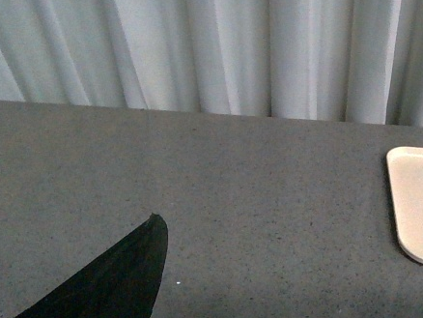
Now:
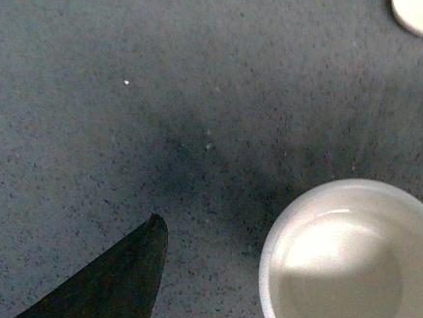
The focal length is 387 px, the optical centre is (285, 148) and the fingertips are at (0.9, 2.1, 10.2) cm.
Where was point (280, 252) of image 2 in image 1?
out of view
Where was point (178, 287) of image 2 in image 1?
out of view
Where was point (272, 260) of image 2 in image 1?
out of view
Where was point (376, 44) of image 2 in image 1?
[388, 269]
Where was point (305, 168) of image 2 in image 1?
out of view
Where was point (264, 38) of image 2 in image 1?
[297, 257]
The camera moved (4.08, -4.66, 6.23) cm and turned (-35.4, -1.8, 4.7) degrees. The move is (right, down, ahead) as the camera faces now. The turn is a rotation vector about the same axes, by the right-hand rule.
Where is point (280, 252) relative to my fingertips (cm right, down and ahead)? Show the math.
Match in image 1: out of view, so can't triangulate
Estimated depth ≈ 20.7 cm
Right of the camera = (x − centre x) × depth ÷ focal length = (280 − 285) × 20.7 ÷ 387 = -0.3 cm
Down from the camera = (y − centre y) × depth ÷ focal length = (252 − 148) × 20.7 ÷ 387 = 5.6 cm
From the fingertips = (right, down, depth) − fingertips = (-0.3, 5.6, 20.7) − (0.9, 2.1, 10.2) = (-1.2, 3.5, 10.5) cm
Between the fingers? no
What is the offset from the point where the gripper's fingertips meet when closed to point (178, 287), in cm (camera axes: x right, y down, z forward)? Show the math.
Match in image 1: out of view, so can't triangulate
Estimated depth ≈ 25.6 cm
Right of the camera = (x − centre x) × depth ÷ focal length = (178 − 285) × 25.6 ÷ 387 = -7.1 cm
Down from the camera = (y − centre y) × depth ÷ focal length = (287 − 148) × 25.6 ÷ 387 = 9.2 cm
From the fingertips = (right, down, depth) − fingertips = (-7.1, 9.2, 25.6) − (0.9, 2.1, 10.2) = (-8.0, 7.1, 15.4) cm
Between the fingers? no
